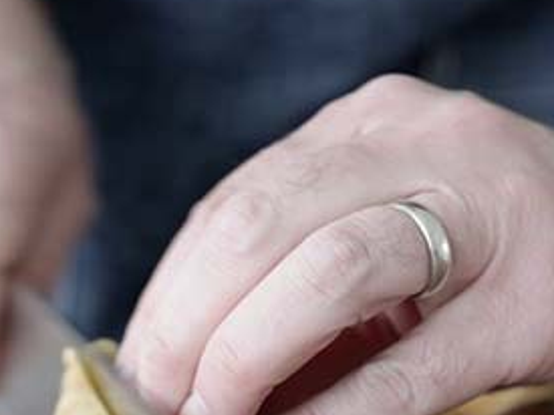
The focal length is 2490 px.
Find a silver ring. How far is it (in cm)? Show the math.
Position in the image: (434, 246)
Edge pixels: (416, 202), (440, 291)
Apparent span = sqrt((440 - 416)^2 + (291 - 202)^2) = 92 px
True span ≈ 2.2 cm
Distance = focal length * true span / apparent span = 2490 * 2.2 / 92 = 59.5 cm
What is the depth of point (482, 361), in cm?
59.8
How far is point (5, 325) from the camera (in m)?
0.794
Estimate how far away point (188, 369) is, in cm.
59.6
